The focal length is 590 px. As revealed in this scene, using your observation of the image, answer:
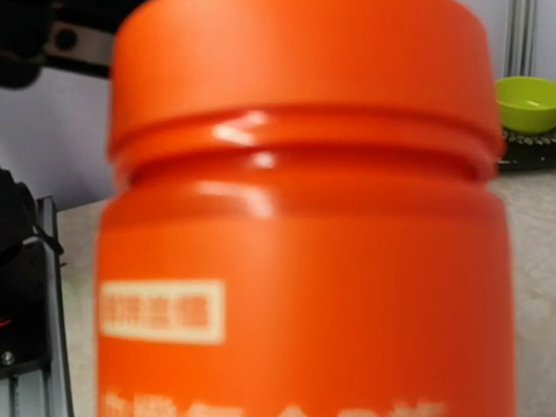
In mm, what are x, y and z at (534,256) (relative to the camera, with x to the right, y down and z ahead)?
(255, 48, 560)

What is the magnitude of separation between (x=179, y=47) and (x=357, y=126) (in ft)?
0.066

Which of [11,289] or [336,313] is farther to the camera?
[11,289]

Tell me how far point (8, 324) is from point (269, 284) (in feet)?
1.801

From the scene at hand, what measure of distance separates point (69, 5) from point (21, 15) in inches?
0.49

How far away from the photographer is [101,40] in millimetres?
140

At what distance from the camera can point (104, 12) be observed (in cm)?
13.1

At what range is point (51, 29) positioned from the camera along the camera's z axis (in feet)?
0.407

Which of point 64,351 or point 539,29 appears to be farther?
point 539,29

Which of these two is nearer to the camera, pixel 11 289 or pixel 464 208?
pixel 464 208

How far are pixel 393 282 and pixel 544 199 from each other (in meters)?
0.662

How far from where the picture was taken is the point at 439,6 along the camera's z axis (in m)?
0.058

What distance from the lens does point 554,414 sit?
15.74 inches

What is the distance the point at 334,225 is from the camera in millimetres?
50

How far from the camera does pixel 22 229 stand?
496 mm

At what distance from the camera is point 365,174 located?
5.2cm

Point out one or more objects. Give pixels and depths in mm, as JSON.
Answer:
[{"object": "bottle", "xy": [301, 268], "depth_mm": 49}, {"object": "green bowl", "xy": [532, 102], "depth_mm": 791}]

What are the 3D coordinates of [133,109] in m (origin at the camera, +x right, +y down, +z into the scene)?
(-0.015, -0.010, 0.061)
